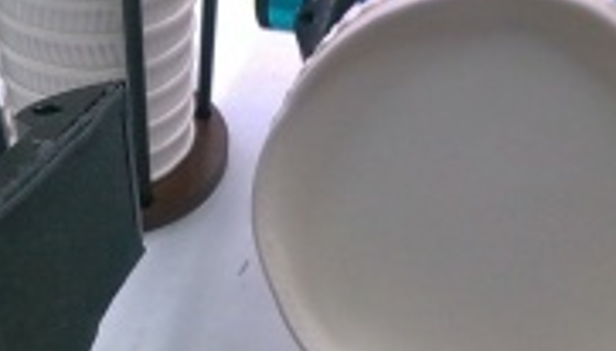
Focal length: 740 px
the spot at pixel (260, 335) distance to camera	28.6 cm
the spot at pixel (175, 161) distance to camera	32.7 cm
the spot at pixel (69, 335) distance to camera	8.5 cm
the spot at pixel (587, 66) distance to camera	7.8 cm
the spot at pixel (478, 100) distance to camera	8.0 cm
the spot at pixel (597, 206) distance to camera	8.1 cm
